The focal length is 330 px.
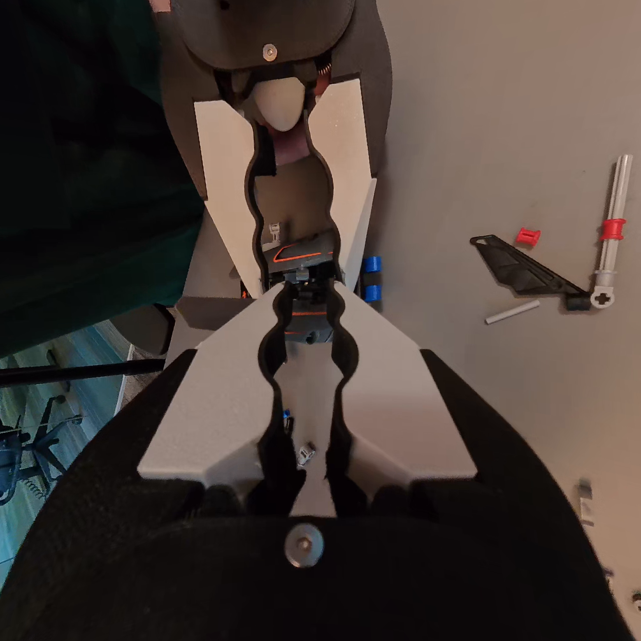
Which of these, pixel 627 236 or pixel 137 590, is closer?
pixel 137 590

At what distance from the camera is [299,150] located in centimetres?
19.1

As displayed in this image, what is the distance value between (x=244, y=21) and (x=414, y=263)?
13.8cm

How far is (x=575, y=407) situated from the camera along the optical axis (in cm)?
15.3

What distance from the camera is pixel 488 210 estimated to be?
17.4 centimetres

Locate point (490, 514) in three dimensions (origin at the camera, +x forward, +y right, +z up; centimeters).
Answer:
(5.9, 2.9, -3.3)

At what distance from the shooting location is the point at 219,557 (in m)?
0.048

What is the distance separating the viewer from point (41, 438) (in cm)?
244.0

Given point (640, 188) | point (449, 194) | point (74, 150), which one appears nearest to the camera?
point (640, 188)

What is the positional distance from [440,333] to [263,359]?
4.97 inches

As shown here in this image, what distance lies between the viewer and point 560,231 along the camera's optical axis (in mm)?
156

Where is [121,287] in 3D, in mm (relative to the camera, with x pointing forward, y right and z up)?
(301, -185, 31)

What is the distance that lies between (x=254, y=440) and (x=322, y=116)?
13.7 centimetres

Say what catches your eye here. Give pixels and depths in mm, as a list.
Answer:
- red bush (528, 237): 158 mm

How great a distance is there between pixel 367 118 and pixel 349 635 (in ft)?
0.539

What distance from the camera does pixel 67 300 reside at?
268mm

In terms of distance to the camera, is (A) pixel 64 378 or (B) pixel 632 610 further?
(A) pixel 64 378

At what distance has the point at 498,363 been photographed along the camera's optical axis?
171mm
